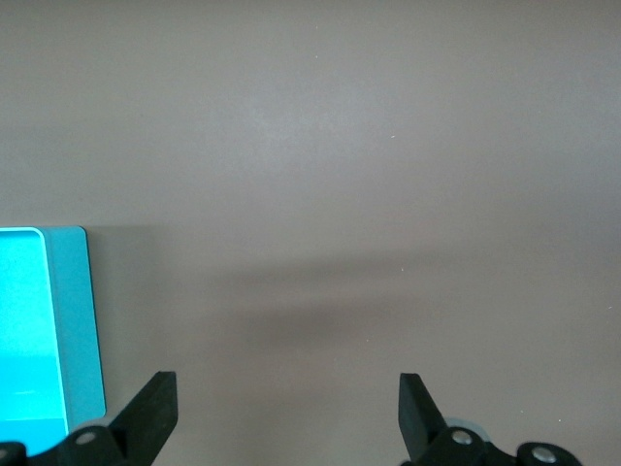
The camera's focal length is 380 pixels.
### Could you check if the spot at pixel (308, 131) is closer to the camera than 100 centimetres? (Y/N)
Y

### Please tell me the depth of the spot at pixel (236, 81) as seen from the camera. No need to be exact. Say it as you would aloud.
Fifty-two centimetres

### Estimate how far from the lens the spot at pixel (129, 363) is. No need to be exact. Say it as you would aloud.
Fifty-eight centimetres

